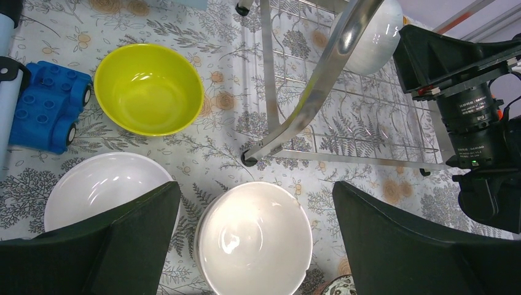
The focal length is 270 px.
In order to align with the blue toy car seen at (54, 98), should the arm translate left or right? Left
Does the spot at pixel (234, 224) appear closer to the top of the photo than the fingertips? No
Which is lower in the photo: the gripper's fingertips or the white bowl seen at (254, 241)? The white bowl seen at (254, 241)
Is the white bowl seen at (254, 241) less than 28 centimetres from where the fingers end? Yes
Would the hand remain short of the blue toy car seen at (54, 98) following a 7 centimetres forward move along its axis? Yes
